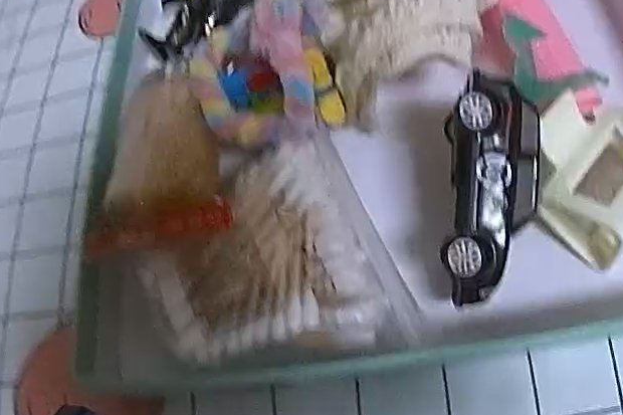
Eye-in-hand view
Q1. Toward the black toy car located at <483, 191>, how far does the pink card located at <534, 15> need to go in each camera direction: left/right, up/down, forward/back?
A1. Left by 1.2 in; down by 2.8 in; back by 1.7 in

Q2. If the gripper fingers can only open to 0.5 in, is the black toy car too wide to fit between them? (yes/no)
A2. Yes

